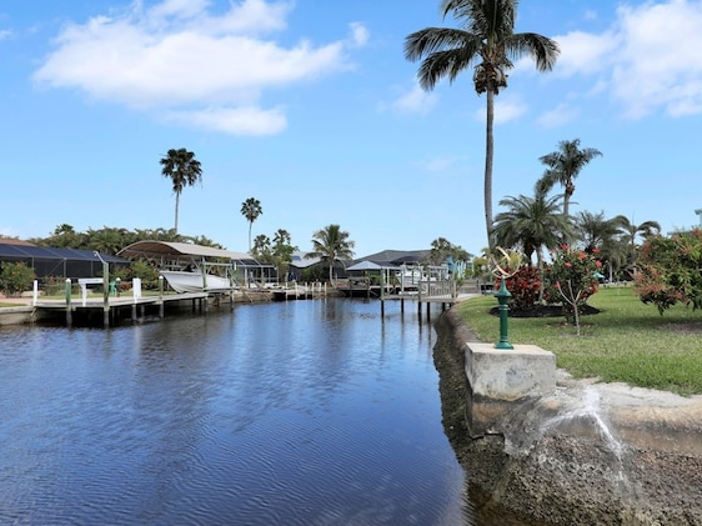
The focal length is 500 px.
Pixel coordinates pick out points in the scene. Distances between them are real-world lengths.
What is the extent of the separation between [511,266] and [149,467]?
924cm

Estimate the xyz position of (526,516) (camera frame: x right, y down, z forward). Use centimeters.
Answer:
(173, 250, 490)

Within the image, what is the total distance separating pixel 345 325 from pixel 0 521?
20823 millimetres

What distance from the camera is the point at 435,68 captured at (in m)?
21.3

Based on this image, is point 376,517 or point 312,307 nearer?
point 376,517

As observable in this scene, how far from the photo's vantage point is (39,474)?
6.09 m

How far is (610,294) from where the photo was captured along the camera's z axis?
2704 cm

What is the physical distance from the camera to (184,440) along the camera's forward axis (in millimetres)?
7420

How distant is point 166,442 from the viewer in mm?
7306

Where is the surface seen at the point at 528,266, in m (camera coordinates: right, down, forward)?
(6.55, 0.15, 18.44)

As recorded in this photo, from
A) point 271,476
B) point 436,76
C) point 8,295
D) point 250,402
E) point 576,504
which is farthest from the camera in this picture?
point 8,295

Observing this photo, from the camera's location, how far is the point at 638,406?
16.8 feet

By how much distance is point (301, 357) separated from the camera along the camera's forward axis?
595 inches

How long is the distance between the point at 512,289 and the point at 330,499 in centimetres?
1299

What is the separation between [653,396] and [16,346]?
58.6 ft

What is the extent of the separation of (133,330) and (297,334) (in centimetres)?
729

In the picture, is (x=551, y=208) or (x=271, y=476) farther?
(x=551, y=208)

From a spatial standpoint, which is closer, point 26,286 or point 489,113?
point 489,113

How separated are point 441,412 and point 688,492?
4720mm

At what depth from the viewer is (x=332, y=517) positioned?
503cm

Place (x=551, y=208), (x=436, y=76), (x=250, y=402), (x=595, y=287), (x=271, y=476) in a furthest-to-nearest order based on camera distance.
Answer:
(x=436, y=76) > (x=551, y=208) > (x=595, y=287) > (x=250, y=402) > (x=271, y=476)

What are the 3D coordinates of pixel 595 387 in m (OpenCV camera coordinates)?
(2.91, 1.49, 5.96)

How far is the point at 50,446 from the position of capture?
23.2 ft
